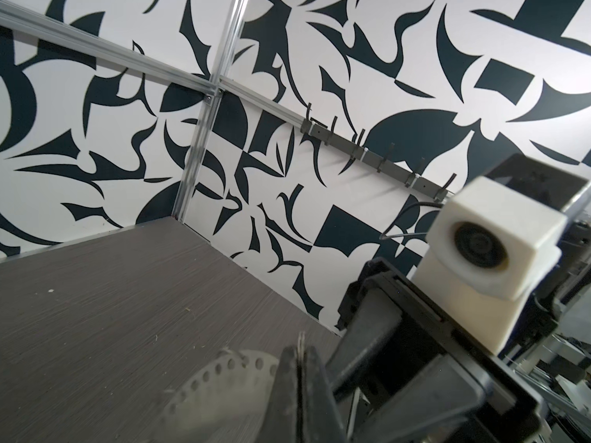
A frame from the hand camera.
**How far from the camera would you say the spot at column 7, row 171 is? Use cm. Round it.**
Its depth is about 48 centimeters.

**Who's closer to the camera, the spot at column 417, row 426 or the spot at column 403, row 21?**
the spot at column 417, row 426

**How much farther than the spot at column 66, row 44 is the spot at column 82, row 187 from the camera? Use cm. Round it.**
17 centimeters more distance.

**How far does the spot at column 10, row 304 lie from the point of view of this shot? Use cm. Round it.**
45 centimeters.

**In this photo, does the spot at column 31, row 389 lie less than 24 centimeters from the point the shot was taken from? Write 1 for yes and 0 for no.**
0

